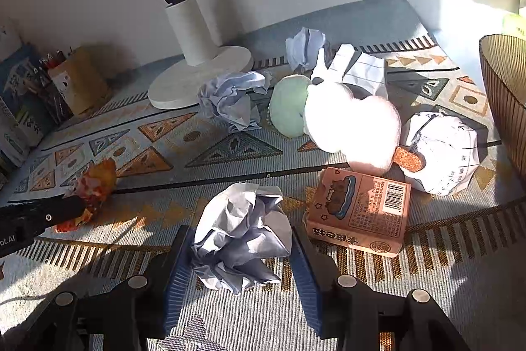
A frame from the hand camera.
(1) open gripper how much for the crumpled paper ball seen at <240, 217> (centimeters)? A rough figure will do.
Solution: 4 cm
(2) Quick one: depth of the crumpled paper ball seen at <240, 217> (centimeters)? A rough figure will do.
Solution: 10 cm
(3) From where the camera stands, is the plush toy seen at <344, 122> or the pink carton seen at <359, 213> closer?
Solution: the pink carton
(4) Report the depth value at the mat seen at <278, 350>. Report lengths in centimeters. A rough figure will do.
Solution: 10 cm
